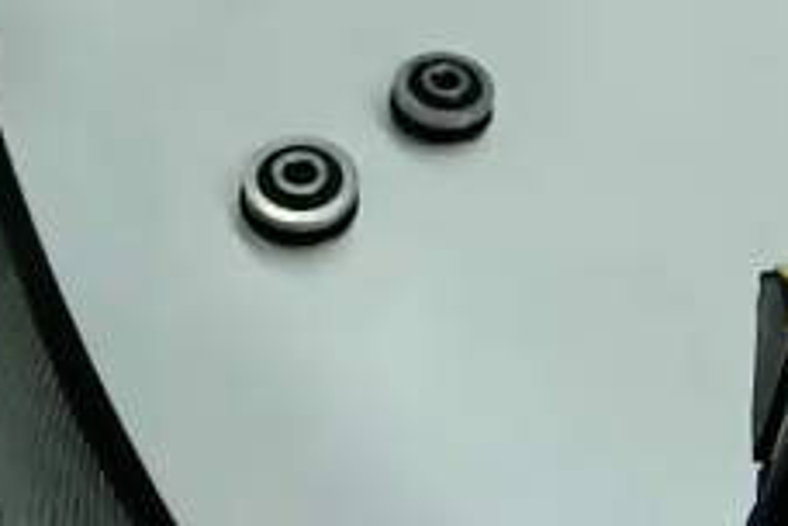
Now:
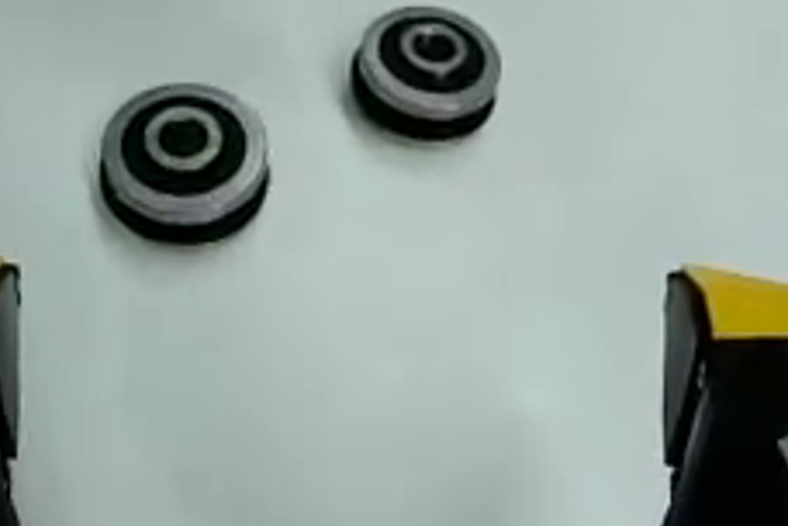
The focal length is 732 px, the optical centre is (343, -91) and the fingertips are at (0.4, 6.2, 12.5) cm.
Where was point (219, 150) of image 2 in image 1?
[325, 179]
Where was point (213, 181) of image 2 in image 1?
[322, 200]
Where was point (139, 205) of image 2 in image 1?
[271, 220]
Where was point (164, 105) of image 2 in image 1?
[283, 152]
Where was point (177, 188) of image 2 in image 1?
[298, 206]
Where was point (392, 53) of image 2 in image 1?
[417, 88]
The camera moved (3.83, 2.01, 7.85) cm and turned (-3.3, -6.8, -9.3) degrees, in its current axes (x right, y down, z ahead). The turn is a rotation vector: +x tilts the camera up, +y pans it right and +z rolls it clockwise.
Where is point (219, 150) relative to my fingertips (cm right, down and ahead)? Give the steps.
In image 1: (325, 179)
Lens distortion: small
With the camera's turn undone = (325, 179) rotated by (3.3, 6.8, 9.3) degrees = (372, 133)
Disparity in x = 372 - 219 = 153 px
Pixels from centre = 372 - 343 = 29 px
Depth = (focal length · move right - pixels from centre · move ahead) / disparity = (732 · 3.83 - 29 · 7.85) / 153 = (2803.56 - 227.65) / 153 = 2575.91 / 153 = 16.8 cm
Right of the camera ≈ -3.0 cm
Down from the camera ≈ 5.8 cm
Offset = (right, down, depth) - fingertips = (-3.0, 5.8, 16.8) - (0.4, 6.2, 12.5) = (-3.4, -0.4, 4.3) cm
Is that point where the fingertips would close? no
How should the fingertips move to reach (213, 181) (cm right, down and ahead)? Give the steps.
In image 1: (322, 200)
Lens distortion: large, but it mostly cancels out here
With the camera's turn undone = (322, 200) rotated by (3.3, 6.8, 9.3) degrees = (366, 152)
Disparity in x = 366 - 213 = 153 px
Pixels from centre = 366 - 343 = 23 px
Depth = (focal length · move right - pixels from centre · move ahead) / disparity = (732 · 3.83 - 23 · 7.85) / 153 = (2803.56 - 180.55) / 153 = 2623.01 / 153 = 17.1 cm
Right of the camera ≈ -3.2 cm
Down from the camera ≈ 6.8 cm
Offset = (right, down, depth) - fingertips = (-3.2, 6.8, 17.1) - (0.4, 6.2, 12.5) = (-3.6, 0.6, 4.6) cm
Is that point where the fingertips would close? no
